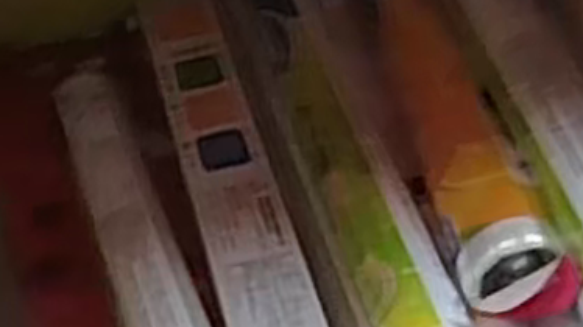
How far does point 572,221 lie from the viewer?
1.499ft

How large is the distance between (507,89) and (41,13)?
235mm

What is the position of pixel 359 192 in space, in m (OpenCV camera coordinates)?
(0.029, 0.012, 0.510)

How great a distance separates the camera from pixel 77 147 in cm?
58.0

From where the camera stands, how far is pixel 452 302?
0.47m

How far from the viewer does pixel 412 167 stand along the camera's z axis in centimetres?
53.6

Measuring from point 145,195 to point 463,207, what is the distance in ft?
0.48

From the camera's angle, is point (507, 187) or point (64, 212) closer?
point (507, 187)

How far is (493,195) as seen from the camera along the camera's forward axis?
489mm

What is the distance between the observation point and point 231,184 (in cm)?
55.5

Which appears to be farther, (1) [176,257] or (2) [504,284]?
(1) [176,257]

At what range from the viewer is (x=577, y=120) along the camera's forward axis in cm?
47.6

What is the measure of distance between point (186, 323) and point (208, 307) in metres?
0.03

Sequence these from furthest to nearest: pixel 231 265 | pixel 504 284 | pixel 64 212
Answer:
1. pixel 64 212
2. pixel 231 265
3. pixel 504 284

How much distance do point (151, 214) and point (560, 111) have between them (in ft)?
0.61

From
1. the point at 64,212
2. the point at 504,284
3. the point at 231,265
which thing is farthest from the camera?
the point at 64,212

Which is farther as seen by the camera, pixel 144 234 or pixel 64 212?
pixel 64 212

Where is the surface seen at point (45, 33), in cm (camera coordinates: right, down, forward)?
(-12.5, -6.6, 60.7)

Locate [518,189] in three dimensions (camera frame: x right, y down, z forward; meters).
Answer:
(0.090, 0.010, 0.484)

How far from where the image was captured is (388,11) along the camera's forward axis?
0.59 meters

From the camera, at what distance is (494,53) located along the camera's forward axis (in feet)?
1.70

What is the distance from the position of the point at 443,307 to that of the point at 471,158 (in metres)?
0.07

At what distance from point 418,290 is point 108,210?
0.15 m
